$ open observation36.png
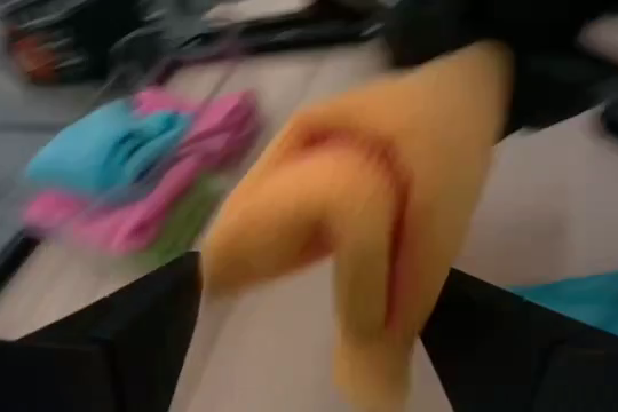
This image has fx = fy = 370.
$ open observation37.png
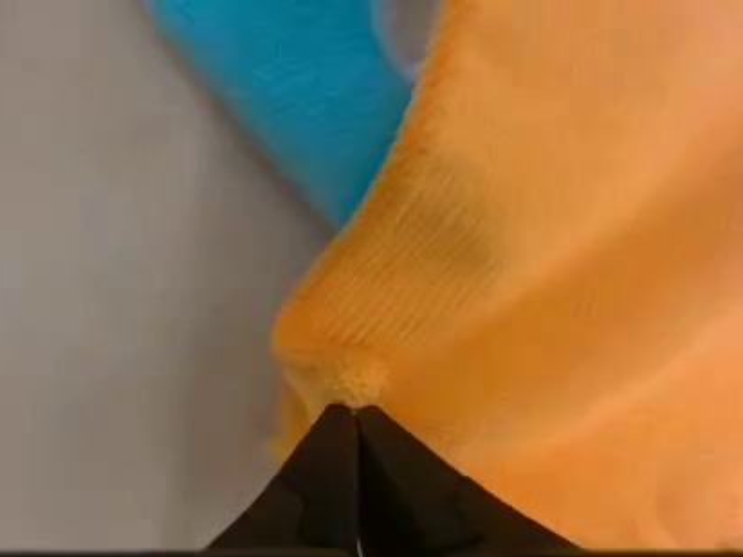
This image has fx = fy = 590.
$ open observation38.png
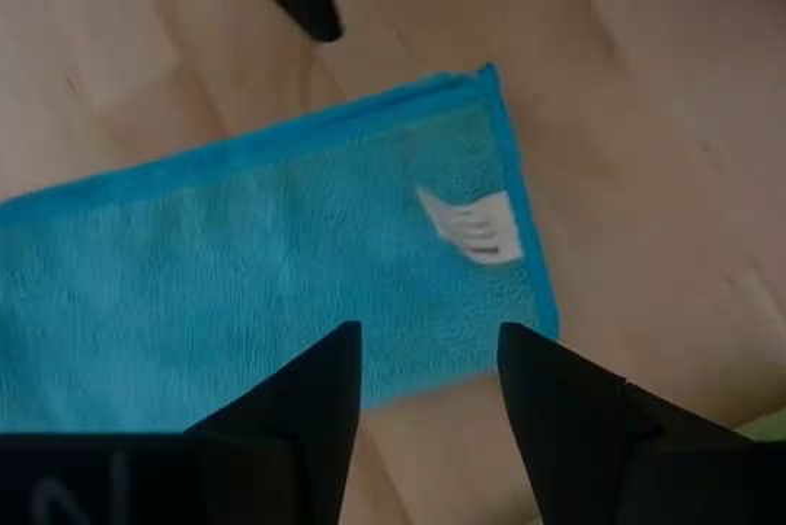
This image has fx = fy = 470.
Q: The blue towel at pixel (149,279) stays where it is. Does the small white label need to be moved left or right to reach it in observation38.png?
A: Left.
